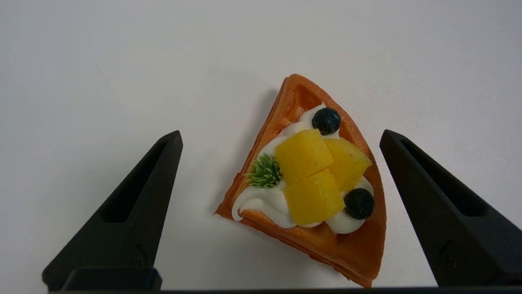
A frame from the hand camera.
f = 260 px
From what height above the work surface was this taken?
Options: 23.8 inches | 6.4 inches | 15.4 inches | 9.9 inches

6.4 inches

